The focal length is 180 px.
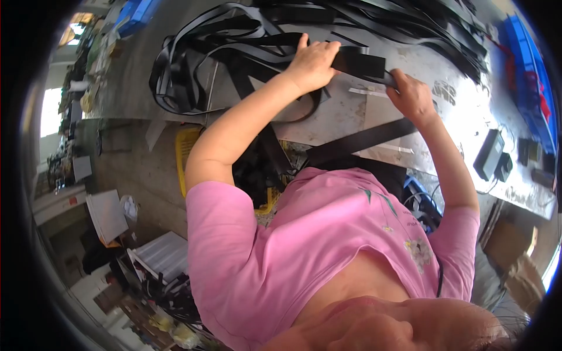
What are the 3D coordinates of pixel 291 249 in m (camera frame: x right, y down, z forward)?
(-0.006, 0.086, 0.194)

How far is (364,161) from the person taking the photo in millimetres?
462

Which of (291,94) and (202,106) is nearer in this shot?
(291,94)

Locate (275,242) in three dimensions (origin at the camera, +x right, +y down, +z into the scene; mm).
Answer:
(-25, 79, 196)

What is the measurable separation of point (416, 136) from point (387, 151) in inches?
3.58

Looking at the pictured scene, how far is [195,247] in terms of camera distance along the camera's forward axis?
0.166 meters

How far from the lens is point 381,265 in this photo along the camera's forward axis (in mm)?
171

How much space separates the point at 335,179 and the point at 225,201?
22.7cm

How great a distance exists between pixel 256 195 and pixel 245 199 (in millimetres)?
677

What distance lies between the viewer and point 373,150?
382mm

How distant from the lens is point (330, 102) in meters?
0.380

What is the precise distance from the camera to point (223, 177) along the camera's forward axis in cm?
25.0

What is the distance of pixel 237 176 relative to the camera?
2.922 ft

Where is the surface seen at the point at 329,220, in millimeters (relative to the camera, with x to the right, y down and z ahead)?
(44, 63, 234)

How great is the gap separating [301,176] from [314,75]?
27.9cm

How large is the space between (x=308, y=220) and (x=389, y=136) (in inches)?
14.74

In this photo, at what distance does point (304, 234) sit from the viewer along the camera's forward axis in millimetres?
211

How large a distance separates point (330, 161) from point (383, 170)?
156mm

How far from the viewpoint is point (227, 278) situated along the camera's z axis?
0.465ft

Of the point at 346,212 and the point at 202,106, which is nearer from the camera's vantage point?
the point at 346,212
